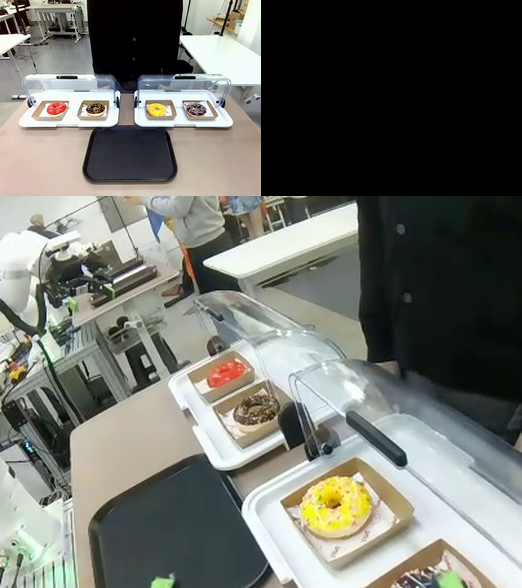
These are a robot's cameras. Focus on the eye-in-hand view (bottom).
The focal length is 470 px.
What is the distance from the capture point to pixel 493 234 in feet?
1.373

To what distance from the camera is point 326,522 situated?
1.828ft

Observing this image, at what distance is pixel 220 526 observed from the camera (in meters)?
0.689

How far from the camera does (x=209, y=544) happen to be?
663mm

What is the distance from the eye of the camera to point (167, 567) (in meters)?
0.656
